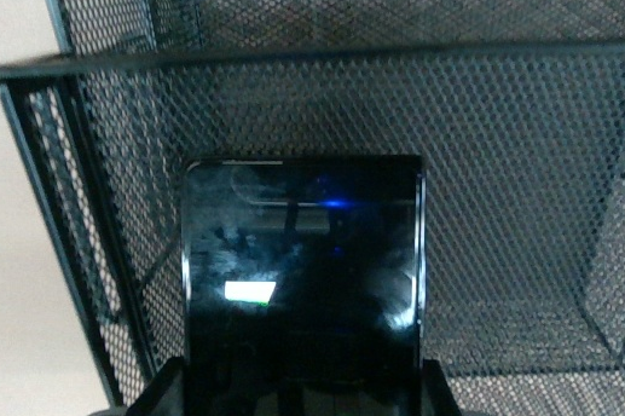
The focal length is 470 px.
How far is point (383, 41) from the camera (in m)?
0.251
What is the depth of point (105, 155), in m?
0.146
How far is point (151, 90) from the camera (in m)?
0.186
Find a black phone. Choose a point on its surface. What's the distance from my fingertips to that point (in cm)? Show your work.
Where the fingertips would meet: at (307, 376), depth ≈ 16.4 cm
Black phone: at (304, 271), depth ≈ 13.3 cm
Forward = object depth − fingertip depth = 13.3 − 16.4 = -3.1 cm
Right of the fingertips ≈ 0.1 cm
Down from the fingertips ≈ -4.1 cm
Total distance = √(forward² + right² + down²) = √((-3.1)² + 0.1² + (-4.1)²) = 5.1 cm
